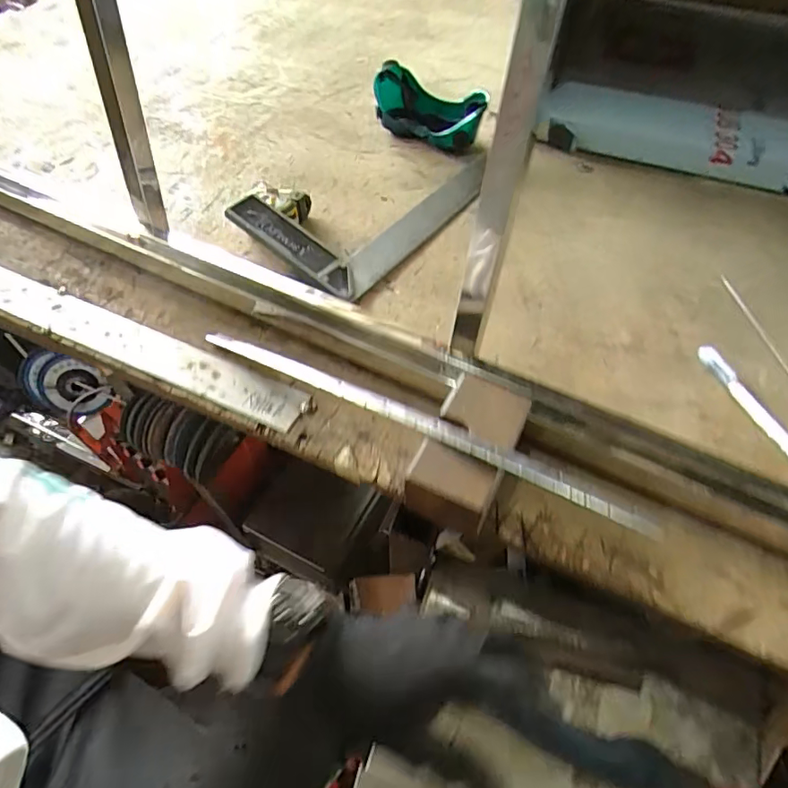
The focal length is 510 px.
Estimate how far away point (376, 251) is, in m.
0.634
